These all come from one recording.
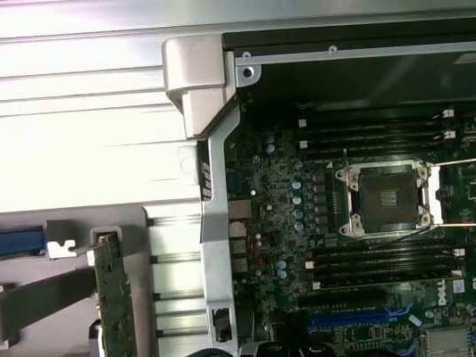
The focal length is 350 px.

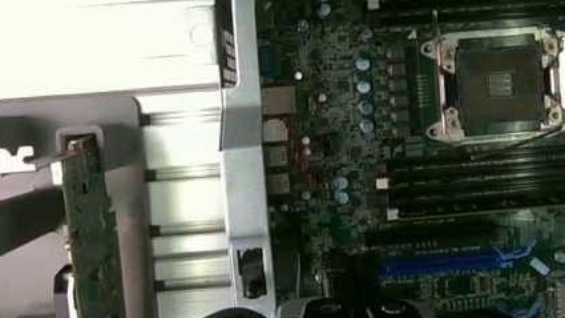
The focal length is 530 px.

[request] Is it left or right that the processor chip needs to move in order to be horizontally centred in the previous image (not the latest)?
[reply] Left.
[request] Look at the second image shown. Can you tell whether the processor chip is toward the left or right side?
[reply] Right.
